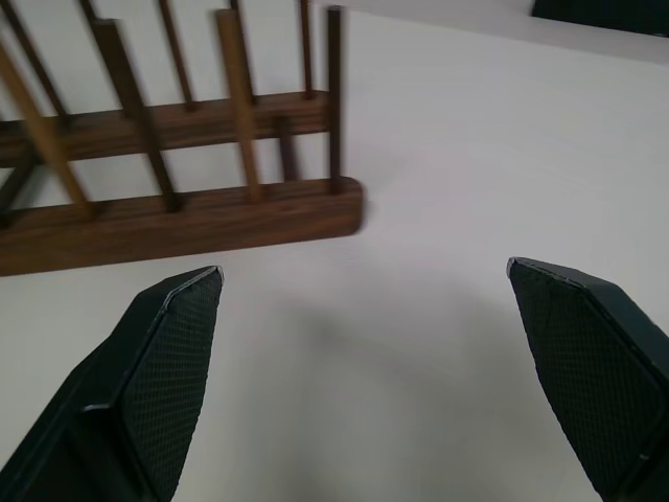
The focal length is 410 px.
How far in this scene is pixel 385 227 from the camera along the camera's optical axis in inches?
7.77

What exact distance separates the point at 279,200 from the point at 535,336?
120 millimetres

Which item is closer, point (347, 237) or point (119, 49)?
point (119, 49)

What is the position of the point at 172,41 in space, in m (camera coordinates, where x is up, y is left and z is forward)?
(0.111, 0.083, 0.216)

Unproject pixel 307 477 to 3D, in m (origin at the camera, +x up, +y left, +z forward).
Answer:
(-0.066, 0.006, 0.120)

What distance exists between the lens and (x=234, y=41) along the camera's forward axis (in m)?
0.136

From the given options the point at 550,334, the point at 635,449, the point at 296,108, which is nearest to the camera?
the point at 635,449

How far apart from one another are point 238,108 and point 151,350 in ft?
0.356

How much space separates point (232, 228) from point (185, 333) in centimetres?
10.7

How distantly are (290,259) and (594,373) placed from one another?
13.3 cm

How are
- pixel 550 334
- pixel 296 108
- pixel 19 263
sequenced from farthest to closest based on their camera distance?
1. pixel 296 108
2. pixel 19 263
3. pixel 550 334

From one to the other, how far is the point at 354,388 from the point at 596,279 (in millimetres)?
84

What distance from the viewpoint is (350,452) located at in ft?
0.411

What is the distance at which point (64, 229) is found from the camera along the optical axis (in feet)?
0.564

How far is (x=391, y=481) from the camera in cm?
11.8

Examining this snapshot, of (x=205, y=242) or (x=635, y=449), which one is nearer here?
(x=635, y=449)

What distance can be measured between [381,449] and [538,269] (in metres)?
0.073

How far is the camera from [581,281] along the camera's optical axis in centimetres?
7.7

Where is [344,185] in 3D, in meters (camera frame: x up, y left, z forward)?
(0.029, -0.007, 0.183)

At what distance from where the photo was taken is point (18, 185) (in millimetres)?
195

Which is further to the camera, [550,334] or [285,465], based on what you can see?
[285,465]

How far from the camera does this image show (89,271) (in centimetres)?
18.4

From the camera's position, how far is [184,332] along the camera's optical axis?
7.8 centimetres
